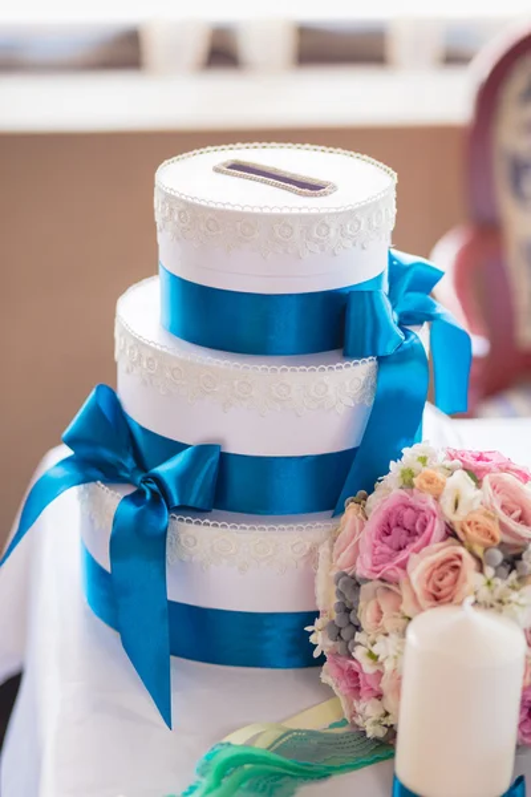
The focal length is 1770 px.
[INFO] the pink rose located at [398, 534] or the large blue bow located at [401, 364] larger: the large blue bow
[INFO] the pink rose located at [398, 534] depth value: 5 ft
